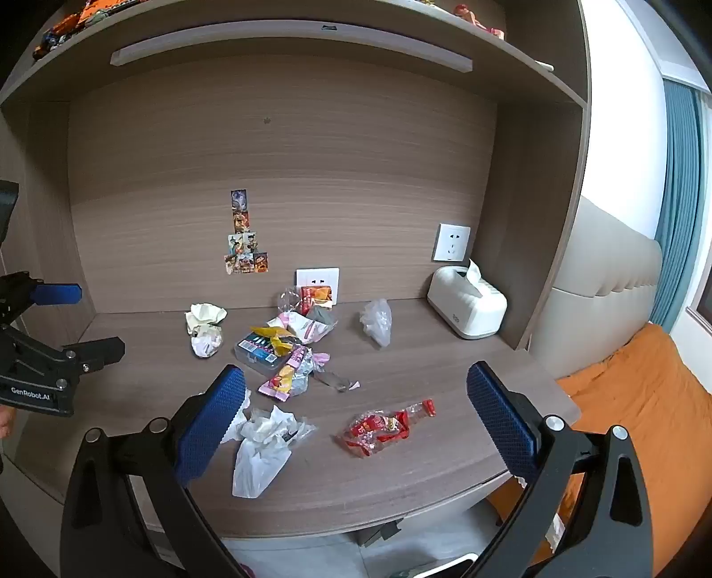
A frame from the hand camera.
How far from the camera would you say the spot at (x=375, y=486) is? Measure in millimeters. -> 254 millimeters
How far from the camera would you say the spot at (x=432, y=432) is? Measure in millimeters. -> 326 millimeters
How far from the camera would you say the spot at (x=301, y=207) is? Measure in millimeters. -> 474 millimeters
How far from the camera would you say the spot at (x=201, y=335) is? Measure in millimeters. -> 394 millimeters
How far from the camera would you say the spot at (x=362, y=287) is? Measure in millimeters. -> 594 millimeters
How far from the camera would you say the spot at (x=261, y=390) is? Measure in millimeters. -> 344 millimeters
